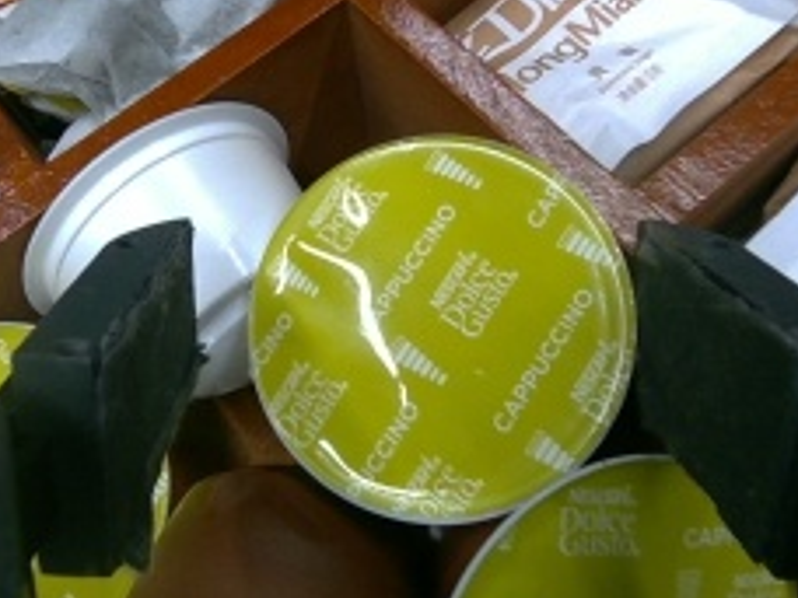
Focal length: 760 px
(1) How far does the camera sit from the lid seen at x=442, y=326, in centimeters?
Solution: 10.3 centimeters or so.
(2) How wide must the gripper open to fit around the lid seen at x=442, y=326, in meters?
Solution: It's about 0.051 meters across.
